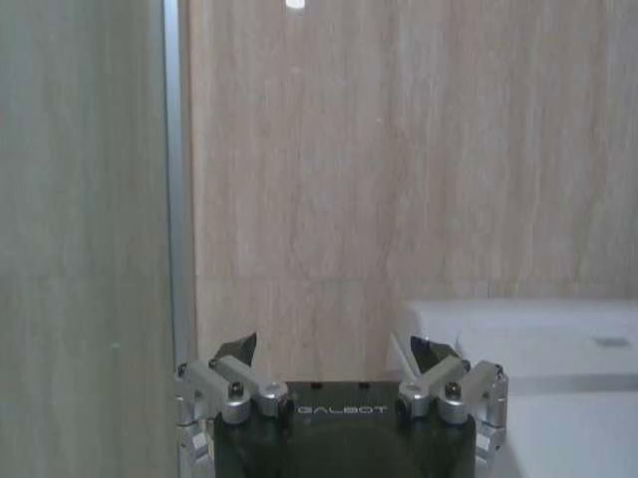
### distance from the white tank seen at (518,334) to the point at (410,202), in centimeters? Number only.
26.3

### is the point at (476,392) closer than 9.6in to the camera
yes

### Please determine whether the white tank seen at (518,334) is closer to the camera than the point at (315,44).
yes

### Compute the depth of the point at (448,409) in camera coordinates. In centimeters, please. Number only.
12.0

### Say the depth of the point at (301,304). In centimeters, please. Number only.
60.7

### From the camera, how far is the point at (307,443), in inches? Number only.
4.4

